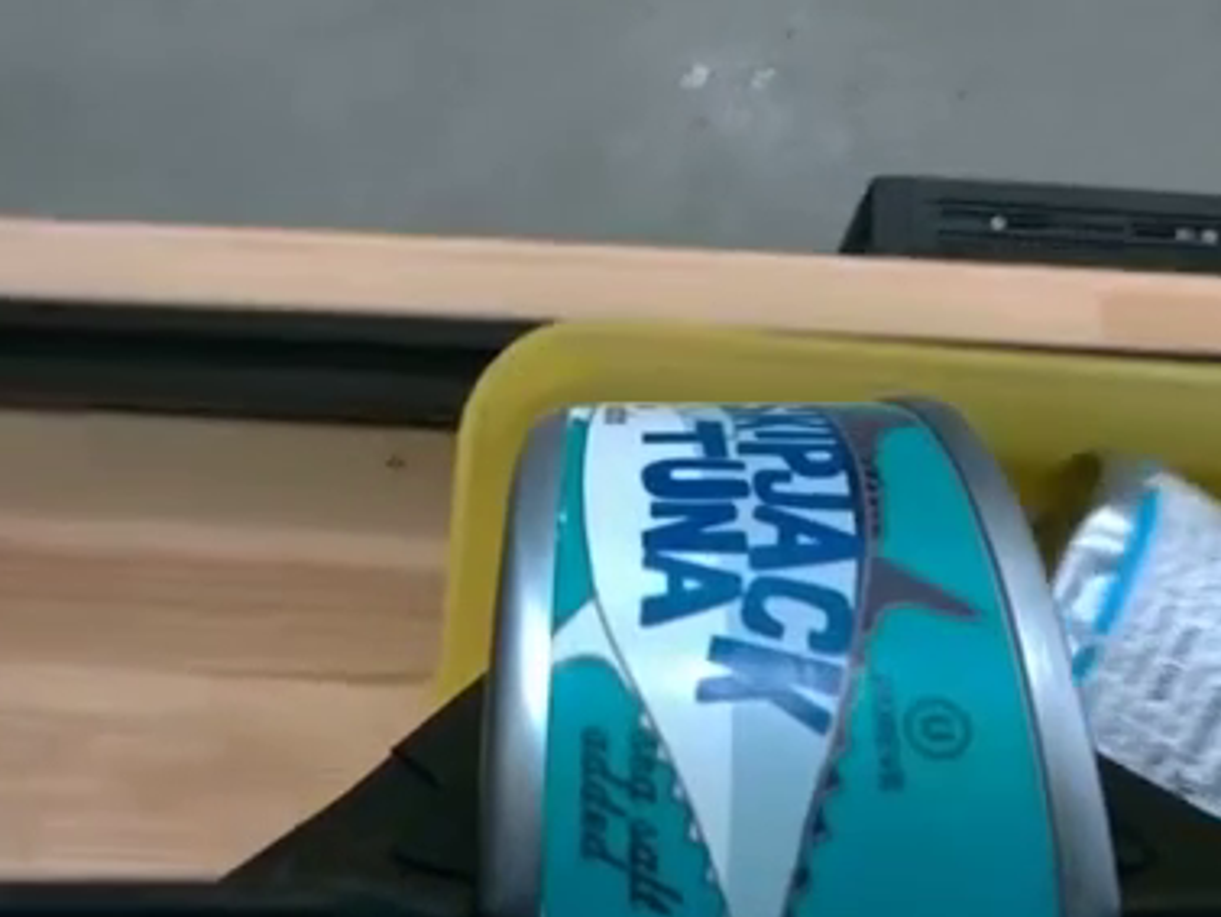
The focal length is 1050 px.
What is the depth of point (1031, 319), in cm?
22.1
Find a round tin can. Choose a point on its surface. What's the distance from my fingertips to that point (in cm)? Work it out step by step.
Where the fingertips would meet: at (712, 660), depth ≈ 11.0 cm
Round tin can: at (804, 873), depth ≈ 6.1 cm
Ahead = object depth - fingertip depth = 6.1 - 11.0 = -4.9 cm
Right of the fingertips ≈ 0.1 cm
Down from the fingertips ≈ 0.4 cm
Distance = √(ahead² + right² + down²) = √((-4.9)² + 0.1² + 0.4²) = 4.9 cm
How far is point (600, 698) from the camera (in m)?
0.067
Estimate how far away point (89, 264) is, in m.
0.225
